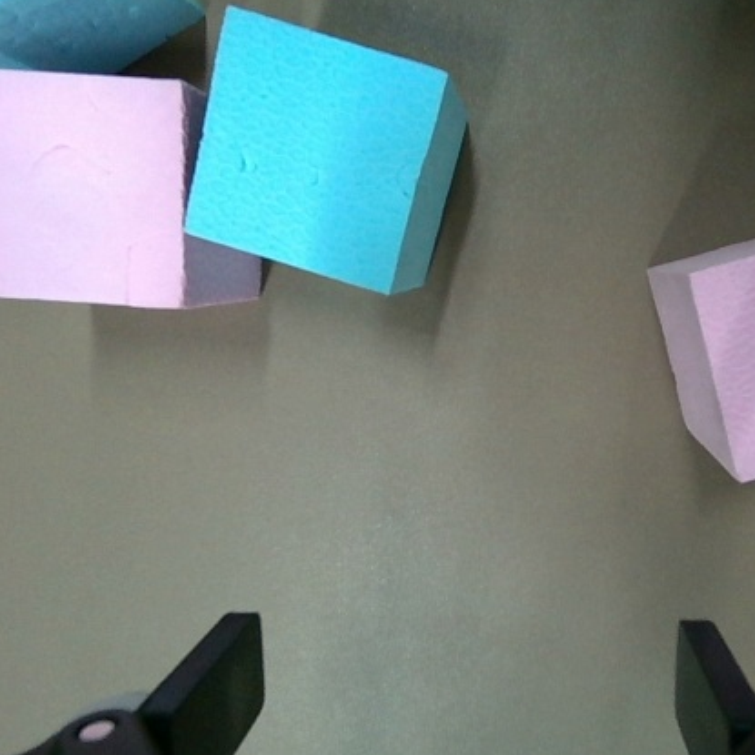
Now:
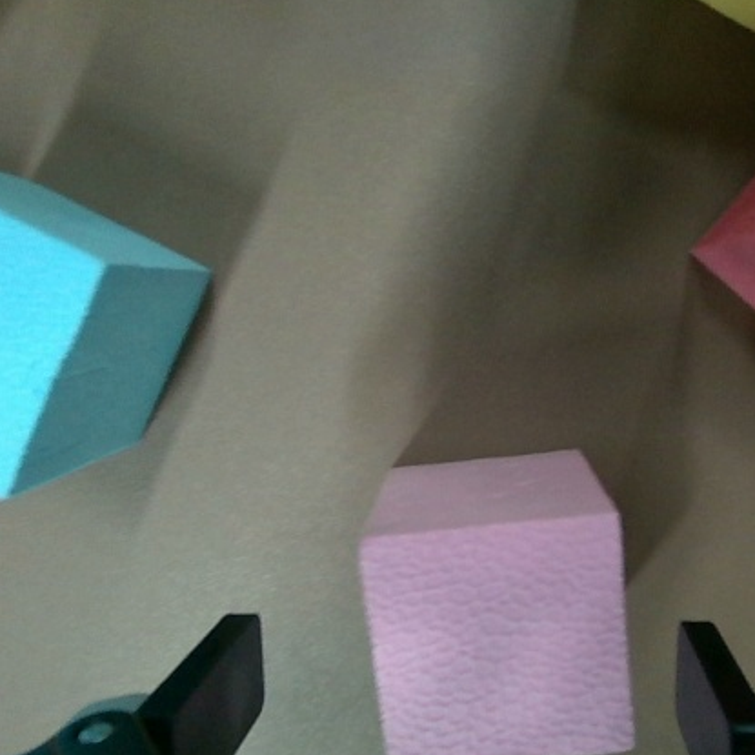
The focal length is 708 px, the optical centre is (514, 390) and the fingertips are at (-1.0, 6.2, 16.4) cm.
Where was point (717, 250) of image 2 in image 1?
out of view
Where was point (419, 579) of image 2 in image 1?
[745, 299]
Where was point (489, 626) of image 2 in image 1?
out of view
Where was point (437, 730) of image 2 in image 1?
out of view
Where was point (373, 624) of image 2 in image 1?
[710, 346]
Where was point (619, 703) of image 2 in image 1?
out of view
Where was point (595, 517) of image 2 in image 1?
out of view
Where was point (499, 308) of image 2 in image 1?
[723, 104]
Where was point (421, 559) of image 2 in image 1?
[745, 280]
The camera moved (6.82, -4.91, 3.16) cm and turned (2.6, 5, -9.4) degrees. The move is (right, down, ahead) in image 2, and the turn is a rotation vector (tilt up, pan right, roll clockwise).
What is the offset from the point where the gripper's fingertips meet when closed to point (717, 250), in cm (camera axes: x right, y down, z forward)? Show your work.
In image 1: out of view, so can't triangulate
Depth by eye ≈ 19.0 cm
Right of the camera = (x − centre x) × depth / focal length = (717 − 514) × 19.0 / 708 = 5.4 cm
Down from the camera = (y − centre y) × depth / focal length = (250 − 390) × 19.0 / 708 = -3.8 cm
Offset = (right, down, depth) − fingertips = (5.4, -3.8, 19.0) − (-1.0, 6.2, 16.4) = (6.4, -10.0, 2.6) cm
Is that point where the fingertips would close? no
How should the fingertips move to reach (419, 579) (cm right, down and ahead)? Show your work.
In image 1: (745, 299)
Lens distortion: small
Corrected for the turn = (745, 299) rotated by (-2.6, -5, 9.4) degrees = (687, 366)
Parallax in x = 687 − 419 = 268 px
Pixels from centre = 687 − 514 = 173 px
Depth = (focal length × move right − pixels from centre × move ahead) / parallax = (708 × 6.82 − 173 × 3.16) / 268 = (4828.56 − 546.68) / 268 = 4281.88 / 268 = 16.0 cm
Right of the camera = (x − centre x) × depth / focal length = (419 − 514) × 16.0 / 708 = -2.1 cm
Down from the camera = (y − centre y) × depth / focal length = (579 − 390) × 16.0 / 708 = 4.3 cm
Offset = (right, down, depth) − fingertips = (-2.1, 4.3, 16.0) − (-1.0, 6.2, 16.4) = (-1.1, -1.9, -0.4) cm
Is that point where the fingertips would close? no
